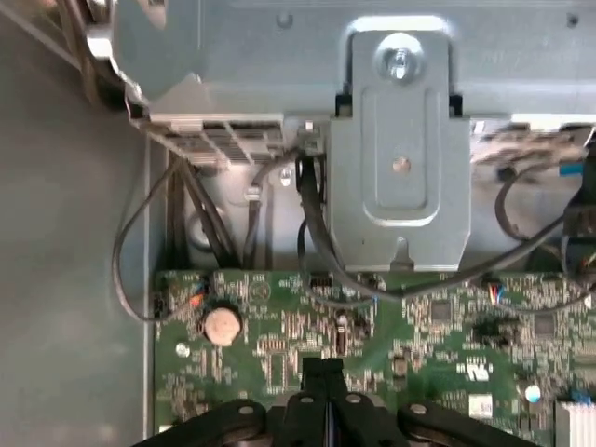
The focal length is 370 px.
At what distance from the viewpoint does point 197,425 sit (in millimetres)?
99

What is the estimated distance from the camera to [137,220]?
192 mm

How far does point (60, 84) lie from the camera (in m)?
0.132

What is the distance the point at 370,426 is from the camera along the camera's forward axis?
3.81 inches

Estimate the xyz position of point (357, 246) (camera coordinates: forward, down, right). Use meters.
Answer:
(0.127, 0.006, 0.021)

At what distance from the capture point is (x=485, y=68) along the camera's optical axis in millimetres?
128

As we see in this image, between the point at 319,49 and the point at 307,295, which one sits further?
the point at 307,295

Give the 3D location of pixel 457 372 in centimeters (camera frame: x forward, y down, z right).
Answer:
(20.6, 8.1, 9.1)

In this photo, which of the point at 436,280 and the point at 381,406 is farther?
the point at 436,280

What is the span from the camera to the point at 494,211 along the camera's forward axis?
8.69 inches

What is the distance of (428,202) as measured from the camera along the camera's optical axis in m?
0.127

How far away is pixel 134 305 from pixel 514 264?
0.214 metres

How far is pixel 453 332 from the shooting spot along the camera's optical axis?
0.680 feet

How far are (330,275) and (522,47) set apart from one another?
0.135m

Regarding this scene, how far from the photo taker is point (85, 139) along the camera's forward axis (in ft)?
0.486

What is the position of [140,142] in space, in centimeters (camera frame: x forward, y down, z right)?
(19.7, -4.5, -8.3)

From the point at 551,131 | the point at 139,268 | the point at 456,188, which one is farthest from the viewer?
the point at 139,268

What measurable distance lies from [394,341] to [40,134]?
19.0 cm

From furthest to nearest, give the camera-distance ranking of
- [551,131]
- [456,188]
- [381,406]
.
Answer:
[551,131], [456,188], [381,406]

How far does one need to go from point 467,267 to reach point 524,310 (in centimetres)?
3.7

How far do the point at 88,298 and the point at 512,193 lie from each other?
23.4cm

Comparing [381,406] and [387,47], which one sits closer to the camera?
[381,406]

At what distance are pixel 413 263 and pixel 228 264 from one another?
0.123 metres
